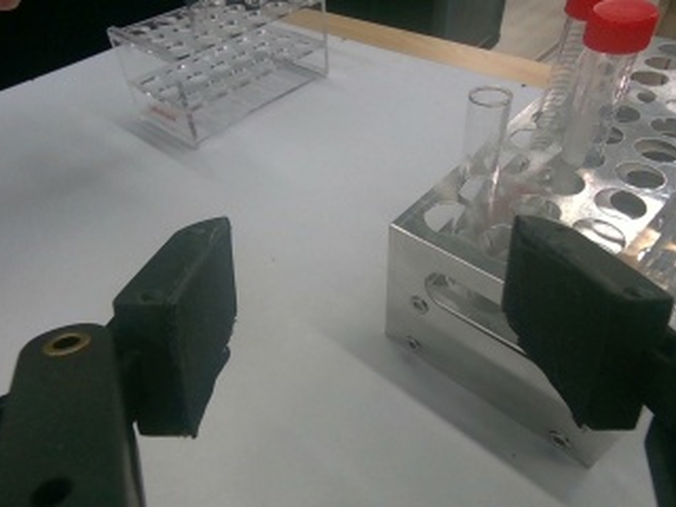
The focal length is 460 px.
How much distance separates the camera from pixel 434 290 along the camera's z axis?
0.606 feet

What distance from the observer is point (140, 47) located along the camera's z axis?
0.32 m

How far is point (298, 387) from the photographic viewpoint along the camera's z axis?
21.0cm

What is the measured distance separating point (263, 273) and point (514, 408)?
5.72 inches

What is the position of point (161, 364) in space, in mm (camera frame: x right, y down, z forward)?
(-27, 17, 71)

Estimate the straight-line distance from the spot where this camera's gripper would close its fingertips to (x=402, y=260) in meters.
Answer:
0.07

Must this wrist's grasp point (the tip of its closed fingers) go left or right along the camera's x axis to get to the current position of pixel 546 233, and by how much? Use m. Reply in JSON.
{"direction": "right", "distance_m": 0.033}

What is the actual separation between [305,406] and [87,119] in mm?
332

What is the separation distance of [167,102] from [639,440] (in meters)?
0.35

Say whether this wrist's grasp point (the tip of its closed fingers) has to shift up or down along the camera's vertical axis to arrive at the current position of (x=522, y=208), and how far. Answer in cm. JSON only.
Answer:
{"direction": "up", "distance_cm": 2.4}

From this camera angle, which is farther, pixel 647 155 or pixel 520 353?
pixel 647 155

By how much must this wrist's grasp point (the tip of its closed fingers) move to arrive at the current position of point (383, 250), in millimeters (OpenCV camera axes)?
(18, -8, 156)

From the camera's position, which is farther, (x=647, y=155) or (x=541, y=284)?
(x=647, y=155)

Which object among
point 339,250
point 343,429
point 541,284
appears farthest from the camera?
point 339,250

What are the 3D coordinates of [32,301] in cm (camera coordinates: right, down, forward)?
(-16.9, 2.6, 25.3)

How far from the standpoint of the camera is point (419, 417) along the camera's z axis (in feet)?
0.65

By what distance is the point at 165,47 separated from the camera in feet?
1.03

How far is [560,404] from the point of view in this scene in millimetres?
170

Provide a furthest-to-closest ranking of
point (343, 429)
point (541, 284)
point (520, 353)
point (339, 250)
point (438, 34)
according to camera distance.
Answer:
point (438, 34), point (339, 250), point (343, 429), point (520, 353), point (541, 284)

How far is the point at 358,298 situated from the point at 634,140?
5.90 inches

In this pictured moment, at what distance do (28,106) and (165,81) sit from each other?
7.15 inches

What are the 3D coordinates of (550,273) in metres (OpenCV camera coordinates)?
(0.040, 0.004, 0.085)

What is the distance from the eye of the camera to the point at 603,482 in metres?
0.18

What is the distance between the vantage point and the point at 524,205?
0.585 feet

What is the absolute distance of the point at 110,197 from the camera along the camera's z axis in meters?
0.32

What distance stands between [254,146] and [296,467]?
0.793ft
